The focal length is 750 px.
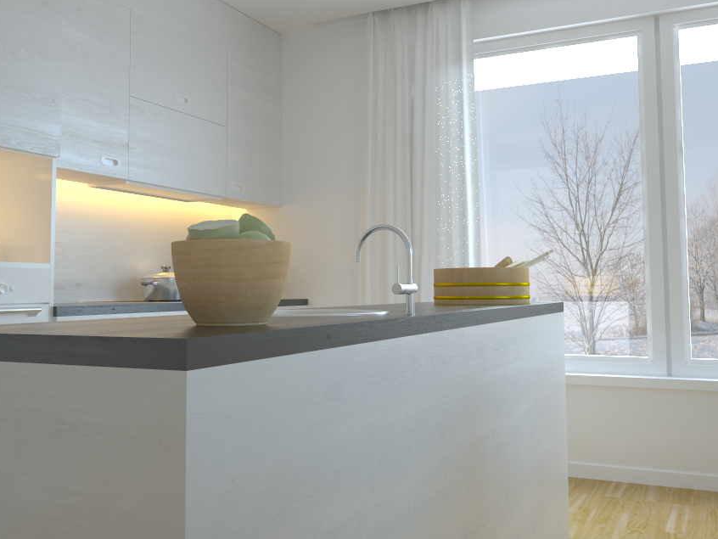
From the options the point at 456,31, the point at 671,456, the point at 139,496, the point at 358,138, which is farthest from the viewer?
the point at 358,138

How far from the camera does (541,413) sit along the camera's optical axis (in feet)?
8.77

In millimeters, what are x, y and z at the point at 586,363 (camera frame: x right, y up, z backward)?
(1233, -510, -4105)

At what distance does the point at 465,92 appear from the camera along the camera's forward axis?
431 cm

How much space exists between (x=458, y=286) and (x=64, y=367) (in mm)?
1976

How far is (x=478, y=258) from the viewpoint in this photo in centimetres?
429

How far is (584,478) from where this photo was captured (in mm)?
4032

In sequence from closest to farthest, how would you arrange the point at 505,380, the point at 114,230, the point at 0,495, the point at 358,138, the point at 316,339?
the point at 0,495
the point at 316,339
the point at 505,380
the point at 114,230
the point at 358,138

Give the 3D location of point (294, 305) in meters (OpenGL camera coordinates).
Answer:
(-0.40, -0.22, -4.65)

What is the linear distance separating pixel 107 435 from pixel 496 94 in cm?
378

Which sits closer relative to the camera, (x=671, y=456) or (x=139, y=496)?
(x=139, y=496)

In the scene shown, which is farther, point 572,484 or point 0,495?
point 572,484

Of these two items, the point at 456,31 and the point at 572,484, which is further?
the point at 456,31

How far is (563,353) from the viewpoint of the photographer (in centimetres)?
307

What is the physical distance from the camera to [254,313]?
4.10ft

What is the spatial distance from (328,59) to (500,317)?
9.90 feet

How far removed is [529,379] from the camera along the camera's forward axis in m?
2.53

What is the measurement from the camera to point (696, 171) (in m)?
3.90

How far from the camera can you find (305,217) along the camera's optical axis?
483cm

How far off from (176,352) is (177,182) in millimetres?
3178

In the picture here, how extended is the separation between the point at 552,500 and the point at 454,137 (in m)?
2.23

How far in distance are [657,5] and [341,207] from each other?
2122 millimetres

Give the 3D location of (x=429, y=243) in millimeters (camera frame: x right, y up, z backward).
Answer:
(405, 153, -4341)
